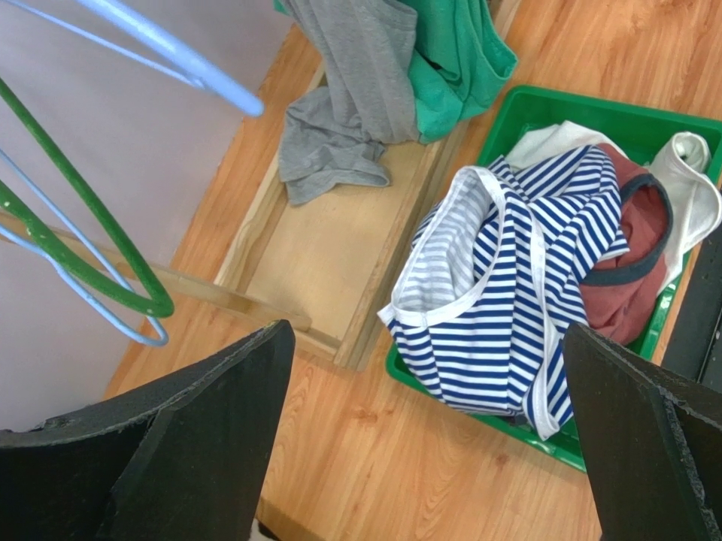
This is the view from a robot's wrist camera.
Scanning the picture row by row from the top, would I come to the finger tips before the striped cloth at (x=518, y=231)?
no

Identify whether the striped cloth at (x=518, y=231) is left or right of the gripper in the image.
right

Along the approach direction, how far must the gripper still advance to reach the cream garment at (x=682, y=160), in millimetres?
305mm

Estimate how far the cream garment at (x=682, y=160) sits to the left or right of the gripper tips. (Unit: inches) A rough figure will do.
right: 9in

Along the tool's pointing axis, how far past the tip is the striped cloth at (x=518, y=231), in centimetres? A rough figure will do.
20cm

